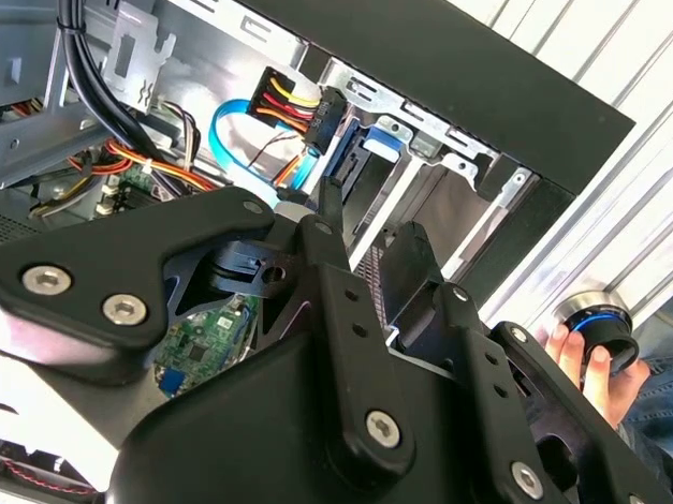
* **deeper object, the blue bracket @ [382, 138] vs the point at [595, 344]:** The point at [595, 344]
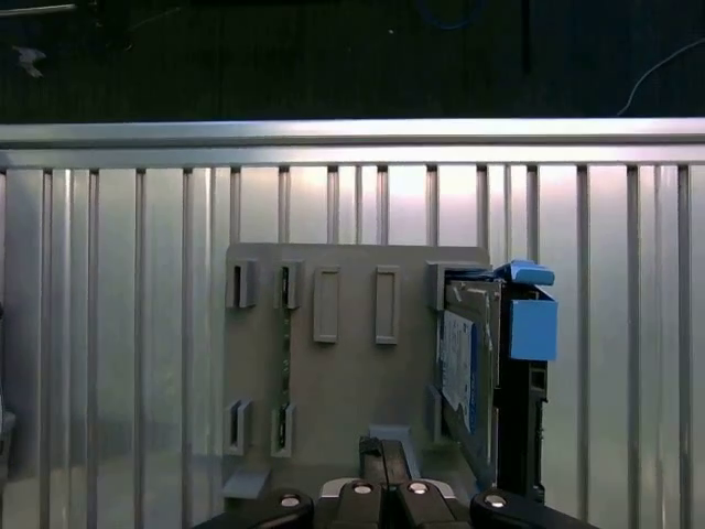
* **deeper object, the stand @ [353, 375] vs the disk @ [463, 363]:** The stand
